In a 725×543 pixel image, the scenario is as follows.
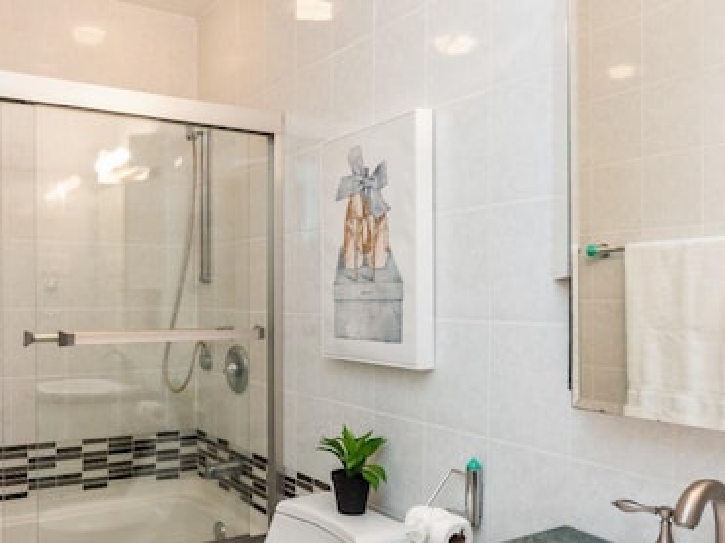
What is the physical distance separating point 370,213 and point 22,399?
1.19 metres

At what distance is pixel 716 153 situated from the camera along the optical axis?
1.20 metres

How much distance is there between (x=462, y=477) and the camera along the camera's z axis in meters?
1.65

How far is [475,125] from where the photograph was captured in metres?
1.64

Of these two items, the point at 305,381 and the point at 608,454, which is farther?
the point at 305,381

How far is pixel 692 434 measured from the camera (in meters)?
1.23

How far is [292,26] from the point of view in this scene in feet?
7.67

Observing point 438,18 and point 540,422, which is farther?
point 438,18

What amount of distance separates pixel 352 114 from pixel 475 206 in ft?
1.96

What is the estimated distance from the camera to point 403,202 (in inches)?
70.5

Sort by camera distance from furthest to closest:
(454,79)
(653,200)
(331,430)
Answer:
(331,430) > (454,79) > (653,200)

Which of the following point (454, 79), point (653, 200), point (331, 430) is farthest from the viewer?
point (331, 430)

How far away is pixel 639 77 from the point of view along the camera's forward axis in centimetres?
131

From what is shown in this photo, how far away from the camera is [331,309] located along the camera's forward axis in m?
2.05

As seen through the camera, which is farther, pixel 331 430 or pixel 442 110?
pixel 331 430

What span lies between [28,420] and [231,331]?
0.70 metres

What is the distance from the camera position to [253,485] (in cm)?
227

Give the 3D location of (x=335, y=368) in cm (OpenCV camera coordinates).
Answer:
(-9, 31, 210)

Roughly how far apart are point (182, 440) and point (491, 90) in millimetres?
1396

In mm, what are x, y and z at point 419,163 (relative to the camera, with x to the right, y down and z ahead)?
(137, -276, 1743)

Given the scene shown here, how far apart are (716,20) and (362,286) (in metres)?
1.03

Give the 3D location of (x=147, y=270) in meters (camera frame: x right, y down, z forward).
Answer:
(-0.67, 0.00, 1.98)

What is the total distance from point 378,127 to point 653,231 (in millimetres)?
836
